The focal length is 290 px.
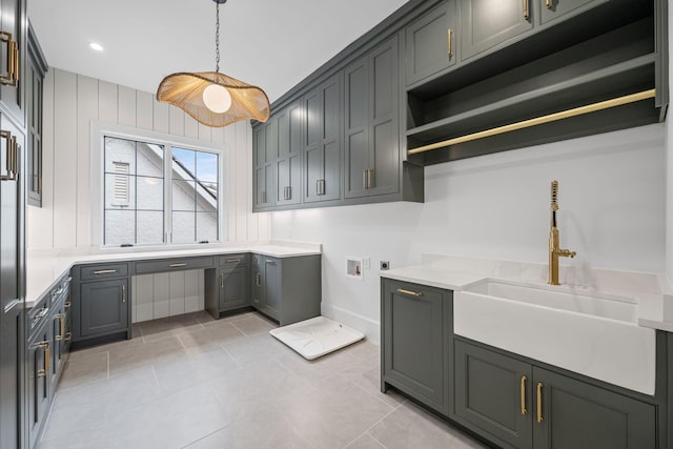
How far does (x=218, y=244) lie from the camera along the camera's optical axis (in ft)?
14.4

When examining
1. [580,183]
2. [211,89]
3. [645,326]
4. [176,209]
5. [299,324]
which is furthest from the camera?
[176,209]

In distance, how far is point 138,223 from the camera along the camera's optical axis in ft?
12.7

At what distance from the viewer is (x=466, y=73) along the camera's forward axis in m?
2.06

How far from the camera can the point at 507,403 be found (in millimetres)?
1474

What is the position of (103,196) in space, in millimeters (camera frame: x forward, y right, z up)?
(3576, -2860, 349)

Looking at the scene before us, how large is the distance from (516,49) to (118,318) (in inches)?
165

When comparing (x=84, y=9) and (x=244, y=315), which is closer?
(x=84, y=9)

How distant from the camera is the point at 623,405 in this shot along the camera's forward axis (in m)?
1.14

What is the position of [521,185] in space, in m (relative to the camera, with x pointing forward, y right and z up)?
(2.04, 1.29, 0.27)

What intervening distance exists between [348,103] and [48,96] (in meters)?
3.30

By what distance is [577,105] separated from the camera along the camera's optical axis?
1.78 meters

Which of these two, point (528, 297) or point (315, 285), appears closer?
point (528, 297)

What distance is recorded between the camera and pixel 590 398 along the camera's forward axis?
1.22m

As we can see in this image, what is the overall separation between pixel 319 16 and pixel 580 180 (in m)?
2.29

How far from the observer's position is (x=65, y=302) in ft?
8.18

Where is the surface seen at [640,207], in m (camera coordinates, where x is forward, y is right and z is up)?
(1.60, 1.67, 0.09)

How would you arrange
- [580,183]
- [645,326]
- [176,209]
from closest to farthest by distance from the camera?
[645,326] < [580,183] < [176,209]

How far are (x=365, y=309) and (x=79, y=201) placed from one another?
3.51 meters

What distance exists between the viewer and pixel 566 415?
4.22 ft

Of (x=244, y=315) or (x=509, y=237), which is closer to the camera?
(x=509, y=237)

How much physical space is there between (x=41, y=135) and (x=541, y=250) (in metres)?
4.82

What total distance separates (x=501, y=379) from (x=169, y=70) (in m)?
4.14
